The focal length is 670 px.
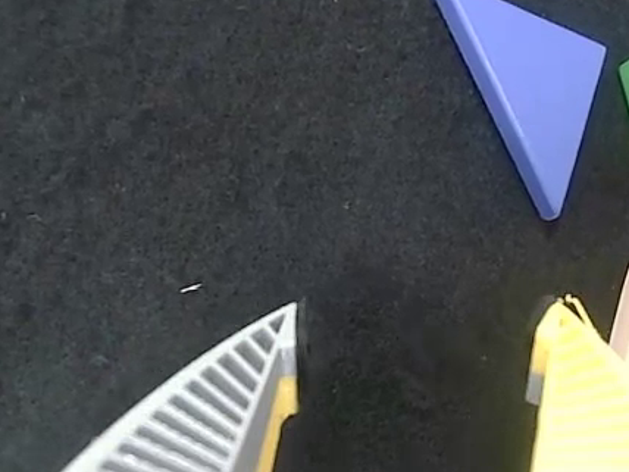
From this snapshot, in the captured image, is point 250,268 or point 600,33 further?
point 600,33

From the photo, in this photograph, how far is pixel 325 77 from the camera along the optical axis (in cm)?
16.2

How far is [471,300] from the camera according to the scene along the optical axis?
16.1cm

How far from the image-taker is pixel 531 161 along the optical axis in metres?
0.163

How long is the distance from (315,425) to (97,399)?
1.87 inches

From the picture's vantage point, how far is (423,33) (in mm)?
168

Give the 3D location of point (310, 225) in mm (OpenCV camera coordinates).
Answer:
(-1, -2, 157)

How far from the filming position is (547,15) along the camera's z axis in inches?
6.84

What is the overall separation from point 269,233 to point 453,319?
0.049 m

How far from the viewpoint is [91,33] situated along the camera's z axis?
0.505ft

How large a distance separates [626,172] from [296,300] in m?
0.093

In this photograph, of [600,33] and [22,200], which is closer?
[22,200]

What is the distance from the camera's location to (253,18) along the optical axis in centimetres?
16.1

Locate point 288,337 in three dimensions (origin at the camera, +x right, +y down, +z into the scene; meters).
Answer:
(-0.005, 0.019, 0.124)

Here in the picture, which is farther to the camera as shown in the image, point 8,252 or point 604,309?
point 604,309

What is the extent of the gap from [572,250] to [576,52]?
0.051 m

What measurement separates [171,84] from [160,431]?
0.085m

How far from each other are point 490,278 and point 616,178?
4.5 cm

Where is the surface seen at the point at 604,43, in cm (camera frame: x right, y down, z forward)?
(7.7, -5.1, 17.6)

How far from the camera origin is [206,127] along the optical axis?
0.510 feet

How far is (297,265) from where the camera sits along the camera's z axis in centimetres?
15.5
